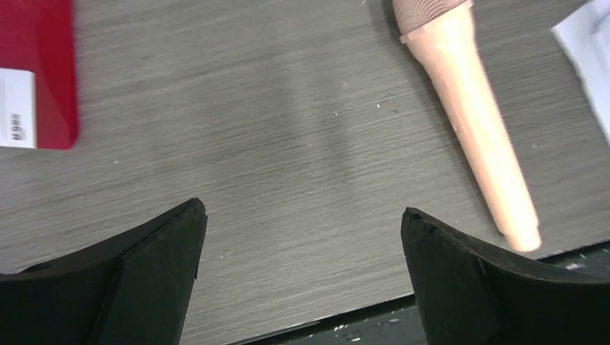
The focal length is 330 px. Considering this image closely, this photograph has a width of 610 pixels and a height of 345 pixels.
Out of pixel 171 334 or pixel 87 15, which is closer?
pixel 171 334

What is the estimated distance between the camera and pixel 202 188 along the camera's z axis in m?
0.265

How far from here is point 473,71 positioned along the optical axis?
231 millimetres

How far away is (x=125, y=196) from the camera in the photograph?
0.261m

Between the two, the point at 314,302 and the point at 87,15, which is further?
the point at 314,302

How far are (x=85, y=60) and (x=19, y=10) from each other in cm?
4.9

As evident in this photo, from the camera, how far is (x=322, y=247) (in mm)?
283

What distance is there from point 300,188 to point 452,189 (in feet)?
0.436

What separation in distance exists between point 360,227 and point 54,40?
271 mm

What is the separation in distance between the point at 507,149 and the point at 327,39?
163 millimetres

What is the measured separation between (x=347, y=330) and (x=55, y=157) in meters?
0.282

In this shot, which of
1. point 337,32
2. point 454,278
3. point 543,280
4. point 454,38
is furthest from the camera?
point 337,32

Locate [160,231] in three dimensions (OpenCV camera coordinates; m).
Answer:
(-0.047, 0.019, 0.107)

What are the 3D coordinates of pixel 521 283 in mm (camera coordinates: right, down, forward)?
(45, 23, 67)

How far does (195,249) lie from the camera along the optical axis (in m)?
0.138

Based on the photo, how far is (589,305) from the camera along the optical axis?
50 millimetres

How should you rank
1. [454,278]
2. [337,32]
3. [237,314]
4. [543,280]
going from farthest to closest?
[237,314] > [337,32] > [454,278] > [543,280]

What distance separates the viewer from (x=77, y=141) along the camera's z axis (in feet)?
0.821

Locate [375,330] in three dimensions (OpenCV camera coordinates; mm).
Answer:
(66, 147, 301)

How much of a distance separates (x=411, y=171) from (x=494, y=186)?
0.213 ft

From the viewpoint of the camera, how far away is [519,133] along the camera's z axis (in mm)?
279

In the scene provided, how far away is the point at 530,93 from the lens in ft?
0.897
